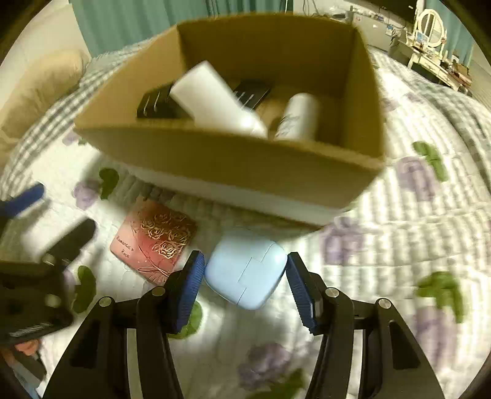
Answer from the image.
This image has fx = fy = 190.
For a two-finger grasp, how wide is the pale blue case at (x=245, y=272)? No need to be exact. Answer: Around 44 millimeters
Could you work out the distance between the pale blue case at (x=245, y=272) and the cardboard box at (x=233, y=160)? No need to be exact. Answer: Around 63 millimeters
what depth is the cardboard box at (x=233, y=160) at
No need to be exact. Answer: Around 80 millimeters
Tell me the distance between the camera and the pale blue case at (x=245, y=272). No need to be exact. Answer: Around 104 millimeters
